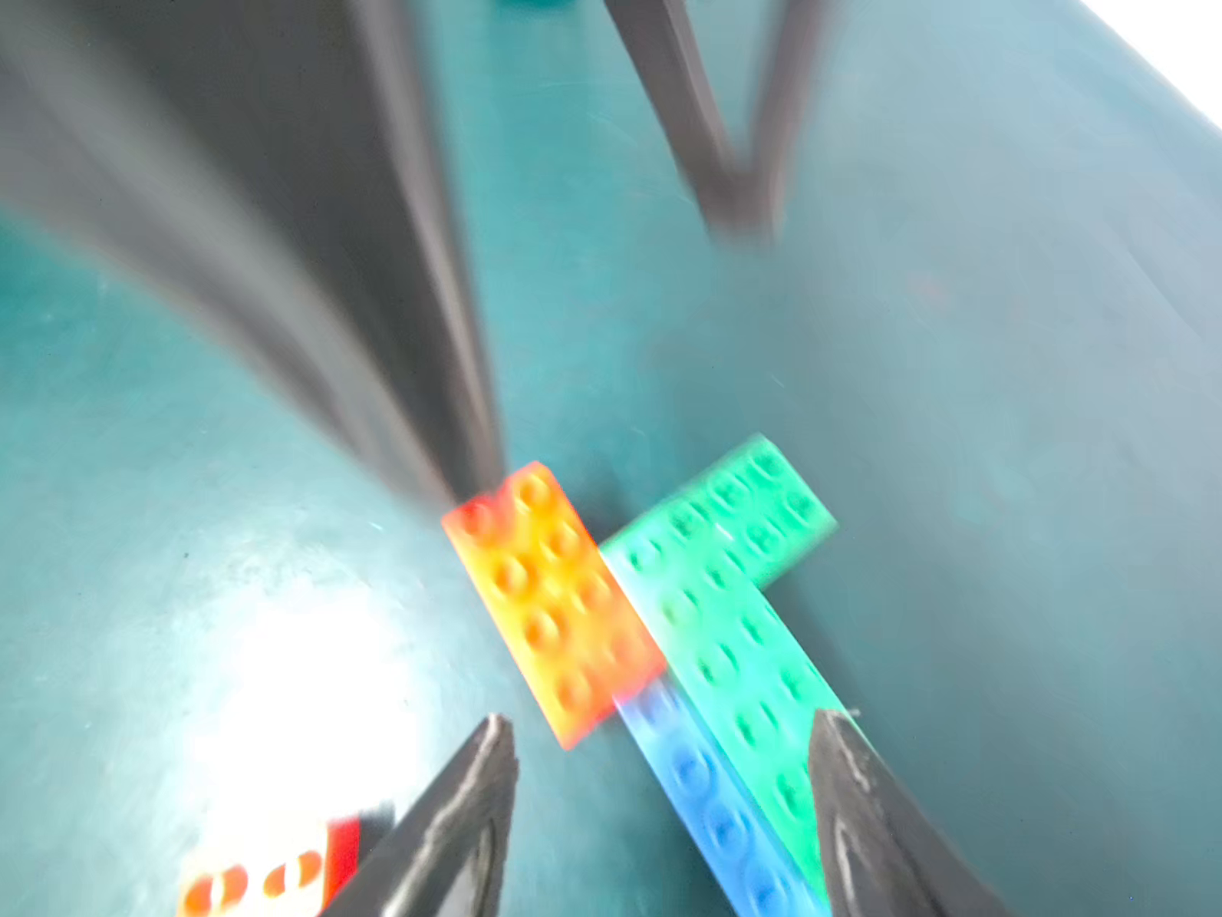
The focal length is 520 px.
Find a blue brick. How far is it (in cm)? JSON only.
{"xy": [756, 874], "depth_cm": 12.6}
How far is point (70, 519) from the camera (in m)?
0.177
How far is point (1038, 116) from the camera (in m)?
0.354
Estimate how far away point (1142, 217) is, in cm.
31.8
